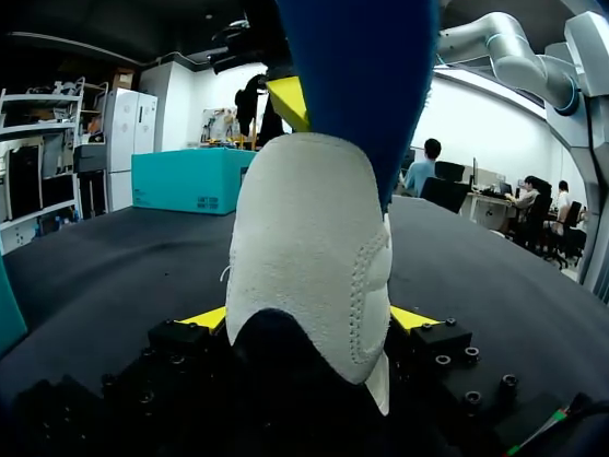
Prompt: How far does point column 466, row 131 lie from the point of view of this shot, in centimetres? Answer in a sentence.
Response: The camera sees point column 466, row 131 at a depth of 265.0 cm.

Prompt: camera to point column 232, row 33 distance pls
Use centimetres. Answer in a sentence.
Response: The depth of point column 232, row 33 is 12.2 cm.

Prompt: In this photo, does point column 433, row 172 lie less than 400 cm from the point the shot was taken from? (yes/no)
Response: yes

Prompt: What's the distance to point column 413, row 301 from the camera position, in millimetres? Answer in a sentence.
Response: From the lens, point column 413, row 301 is about 192 mm away.

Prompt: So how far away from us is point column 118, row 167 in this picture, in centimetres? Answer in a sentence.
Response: The distance from the camera to point column 118, row 167 is 213.8 cm.

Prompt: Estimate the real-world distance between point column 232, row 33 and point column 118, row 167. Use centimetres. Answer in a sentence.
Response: The real-world distance between point column 232, row 33 and point column 118, row 167 is approximately 311.4 cm.

